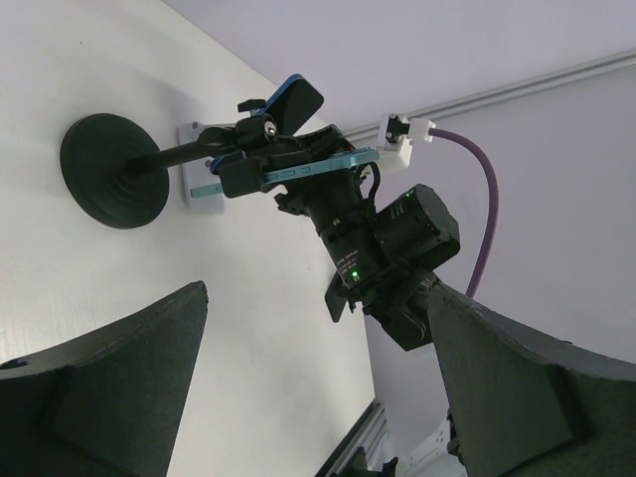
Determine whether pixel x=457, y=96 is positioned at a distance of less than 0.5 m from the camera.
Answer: no
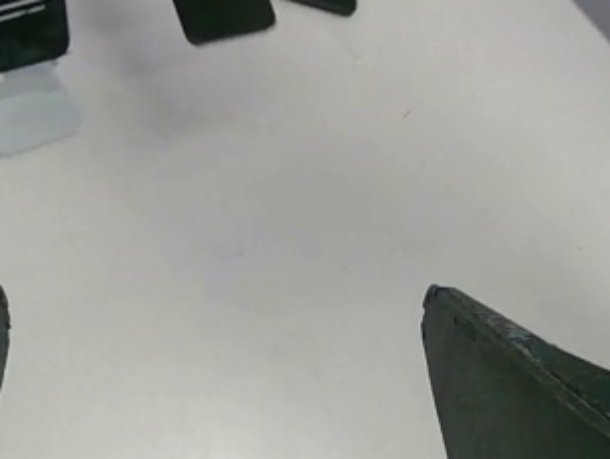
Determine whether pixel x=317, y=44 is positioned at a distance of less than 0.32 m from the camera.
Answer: no
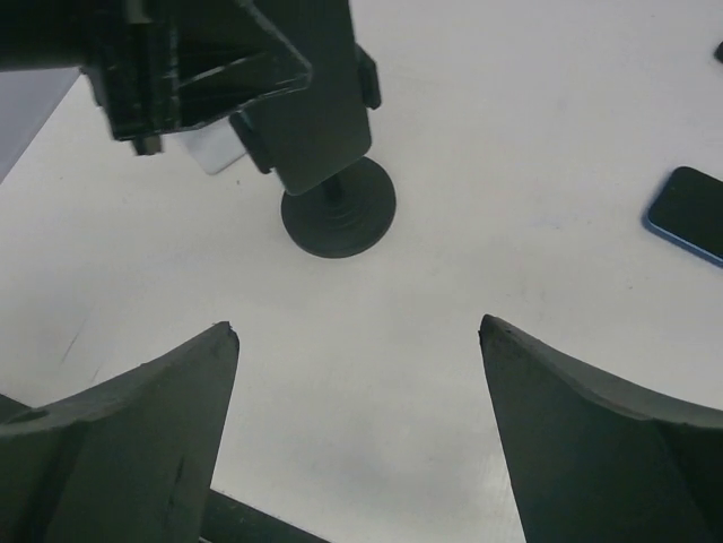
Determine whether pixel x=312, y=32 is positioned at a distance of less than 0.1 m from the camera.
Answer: no
